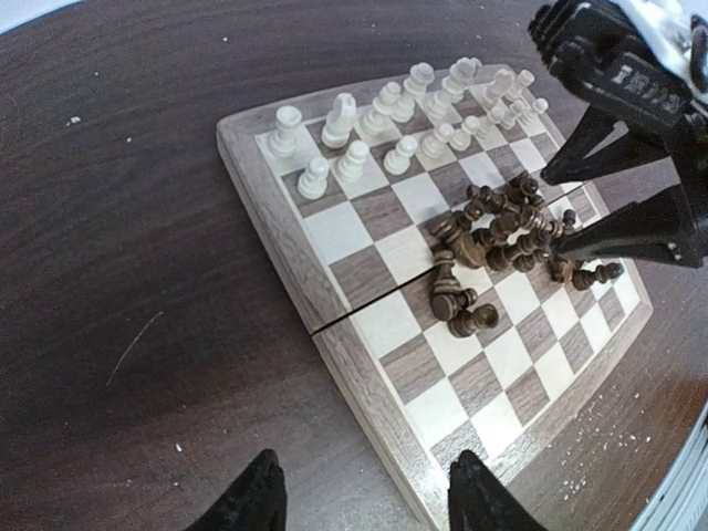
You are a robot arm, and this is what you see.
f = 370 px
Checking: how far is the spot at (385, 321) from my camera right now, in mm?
Depth: 202 mm.
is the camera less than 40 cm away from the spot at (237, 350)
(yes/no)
Yes
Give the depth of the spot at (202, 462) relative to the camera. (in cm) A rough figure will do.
The depth is 18 cm.
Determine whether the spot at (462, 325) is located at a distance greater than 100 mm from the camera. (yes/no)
Yes
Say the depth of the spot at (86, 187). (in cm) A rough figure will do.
19 cm.
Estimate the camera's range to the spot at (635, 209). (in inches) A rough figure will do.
I'd say 5 in.
